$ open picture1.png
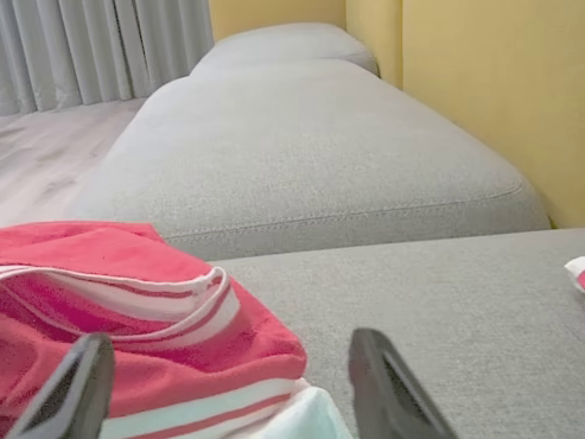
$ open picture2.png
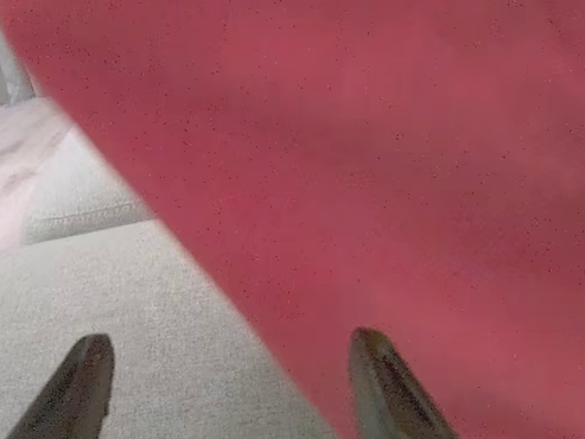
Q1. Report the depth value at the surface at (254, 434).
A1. The camera is 8.7 inches from the surface at (254, 434).

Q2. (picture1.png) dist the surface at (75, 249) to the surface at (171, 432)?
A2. Around 4.6 inches.

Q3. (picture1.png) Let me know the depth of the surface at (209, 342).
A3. 8.8 inches from the camera.

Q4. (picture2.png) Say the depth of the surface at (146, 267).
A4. That's 14.2 inches.

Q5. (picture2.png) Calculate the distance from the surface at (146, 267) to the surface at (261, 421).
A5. Somewhere around 6.5 inches.

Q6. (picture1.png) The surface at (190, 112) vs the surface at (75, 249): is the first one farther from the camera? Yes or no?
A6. Yes

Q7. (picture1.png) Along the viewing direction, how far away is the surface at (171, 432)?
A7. About 7.6 inches.

